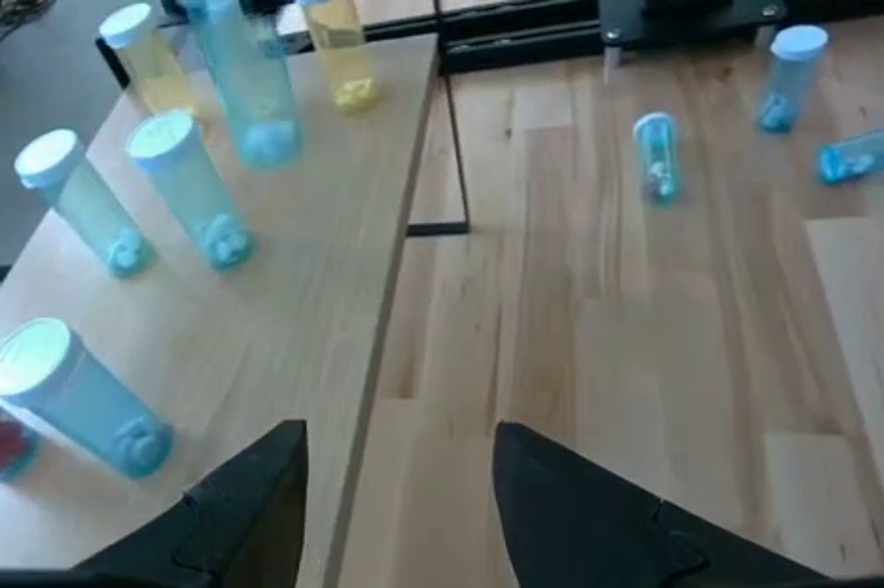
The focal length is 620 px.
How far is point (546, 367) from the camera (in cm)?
35.4
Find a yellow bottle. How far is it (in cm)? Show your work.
Location: (345, 82)
Opposite edges: (320, 59), (365, 42)
Span in pixels = √((365 - 320)² + (59 - 42)²) = 48 px
True span ≈ 2.2 cm
Distance from the camera = focal length × true span / span in pixels = 620 × 2.2 / 48 = 28.4 cm
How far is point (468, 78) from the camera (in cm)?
53.2
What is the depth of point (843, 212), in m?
0.360
